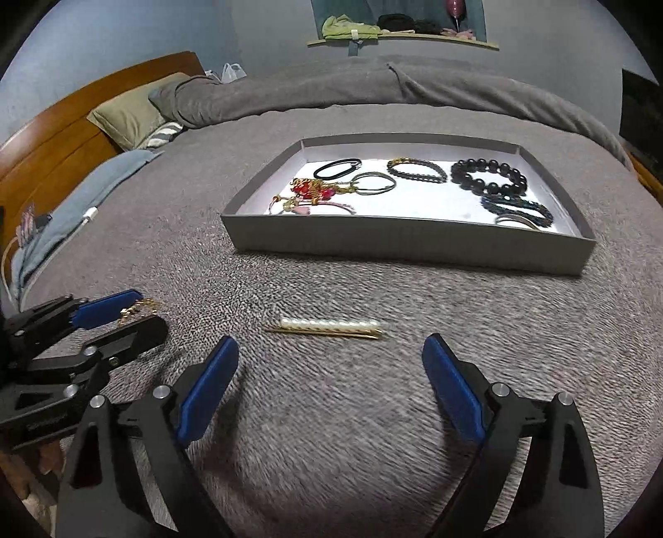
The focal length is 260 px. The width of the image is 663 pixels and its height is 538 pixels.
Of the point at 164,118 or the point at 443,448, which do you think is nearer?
the point at 443,448

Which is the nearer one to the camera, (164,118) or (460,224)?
(460,224)

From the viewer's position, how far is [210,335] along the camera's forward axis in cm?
14.8

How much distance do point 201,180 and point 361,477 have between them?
0.45m

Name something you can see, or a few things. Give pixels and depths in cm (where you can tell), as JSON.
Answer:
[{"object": "grey tray", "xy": [407, 249], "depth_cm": 15.8}, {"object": "pearl hairpin", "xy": [332, 325], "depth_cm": 13.8}, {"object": "wooden headboard", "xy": [53, 148]}, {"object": "shelf", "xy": [398, 36]}]

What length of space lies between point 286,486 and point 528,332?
14.8 centimetres

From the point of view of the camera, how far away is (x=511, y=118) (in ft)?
1.42

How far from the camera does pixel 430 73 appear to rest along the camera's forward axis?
50.3 cm

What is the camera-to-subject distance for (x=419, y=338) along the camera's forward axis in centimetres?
12.5

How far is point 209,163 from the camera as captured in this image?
443 mm

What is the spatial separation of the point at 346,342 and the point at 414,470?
75 mm

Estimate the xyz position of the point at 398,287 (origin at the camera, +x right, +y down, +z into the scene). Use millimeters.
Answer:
(43, 10, 152)

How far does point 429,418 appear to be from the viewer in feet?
0.31

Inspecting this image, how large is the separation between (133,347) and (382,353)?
12.8 cm

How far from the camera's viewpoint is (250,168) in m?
0.37

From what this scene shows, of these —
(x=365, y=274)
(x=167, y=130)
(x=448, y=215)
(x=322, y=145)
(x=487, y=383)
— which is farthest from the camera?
(x=167, y=130)

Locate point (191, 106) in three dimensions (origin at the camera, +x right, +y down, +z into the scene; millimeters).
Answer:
(-598, -724, 828)

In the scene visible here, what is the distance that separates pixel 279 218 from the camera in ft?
0.55
